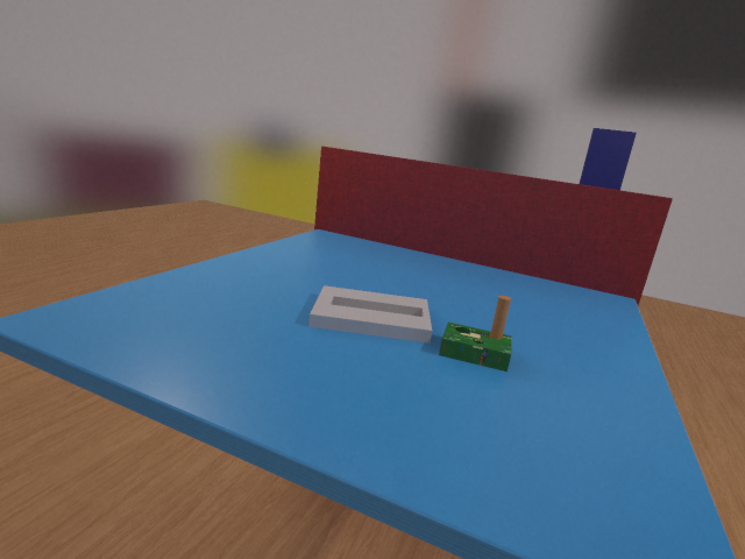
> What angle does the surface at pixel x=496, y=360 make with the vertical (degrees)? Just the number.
0
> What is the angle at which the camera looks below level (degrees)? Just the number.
18
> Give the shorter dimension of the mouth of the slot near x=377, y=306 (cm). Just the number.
4
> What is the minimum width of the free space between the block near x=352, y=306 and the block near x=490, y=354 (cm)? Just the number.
2
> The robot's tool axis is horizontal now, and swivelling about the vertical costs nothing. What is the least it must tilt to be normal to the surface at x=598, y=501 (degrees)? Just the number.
90
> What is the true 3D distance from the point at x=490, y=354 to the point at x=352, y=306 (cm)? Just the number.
27
